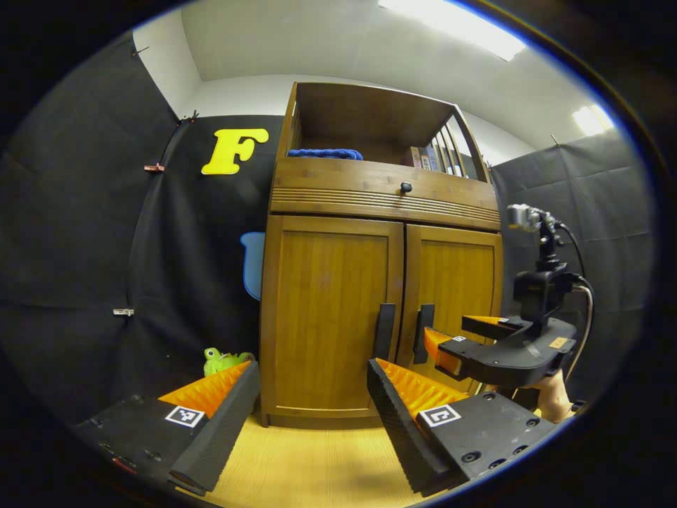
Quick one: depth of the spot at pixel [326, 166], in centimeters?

47.0 centimeters.

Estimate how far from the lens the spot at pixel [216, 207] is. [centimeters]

83.5 centimeters.

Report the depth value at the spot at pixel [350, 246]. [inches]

17.8 inches.

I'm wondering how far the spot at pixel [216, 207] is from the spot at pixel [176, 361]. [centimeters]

81.0 centimeters.

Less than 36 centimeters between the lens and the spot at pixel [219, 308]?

No.

